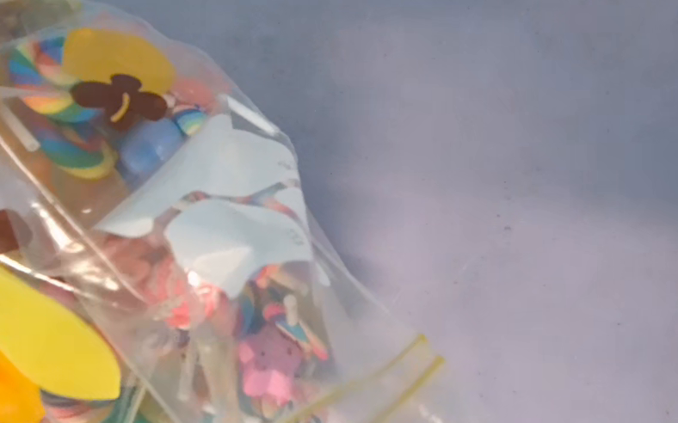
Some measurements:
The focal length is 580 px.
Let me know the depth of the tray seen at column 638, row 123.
From the lens, the tray seen at column 638, row 123 is about 19.3 centimetres away.
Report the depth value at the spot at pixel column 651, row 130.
The image puts the spot at pixel column 651, row 130 at a depth of 19.2 centimetres.
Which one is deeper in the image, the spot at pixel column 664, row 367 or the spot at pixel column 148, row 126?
Seen from the camera, of the spot at pixel column 148, row 126 and the spot at pixel column 664, row 367 the further one is the spot at pixel column 664, row 367.
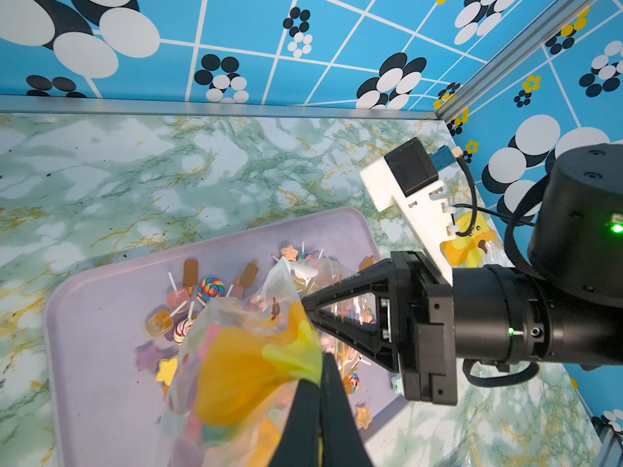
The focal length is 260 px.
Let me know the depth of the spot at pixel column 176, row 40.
From the lens, the spot at pixel column 176, row 40 is about 31.0 centimetres away.
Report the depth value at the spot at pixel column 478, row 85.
The image puts the spot at pixel column 478, row 85 at a depth of 59.8 centimetres.
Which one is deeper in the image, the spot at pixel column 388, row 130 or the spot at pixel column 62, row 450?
Seen from the camera, of the spot at pixel column 62, row 450 and the spot at pixel column 388, row 130 the further one is the spot at pixel column 388, row 130.
